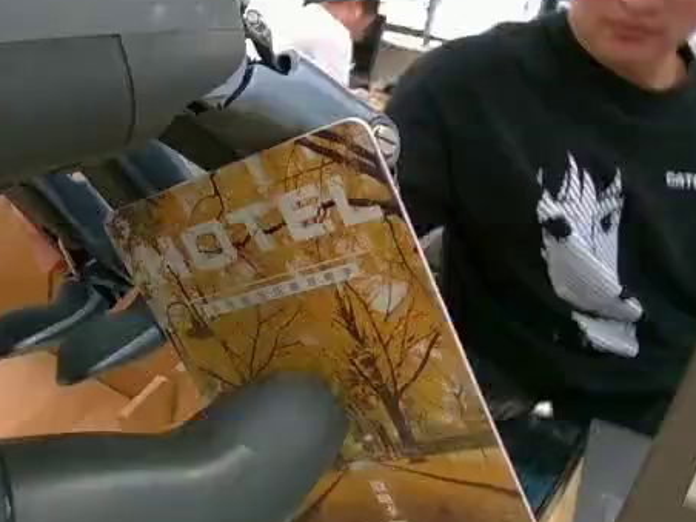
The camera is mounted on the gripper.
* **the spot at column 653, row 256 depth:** 0.483m.
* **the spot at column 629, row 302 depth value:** 0.492m.
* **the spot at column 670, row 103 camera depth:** 0.469m.
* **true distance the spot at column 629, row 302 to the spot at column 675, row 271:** 0.039m.
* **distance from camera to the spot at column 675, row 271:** 0.484m.
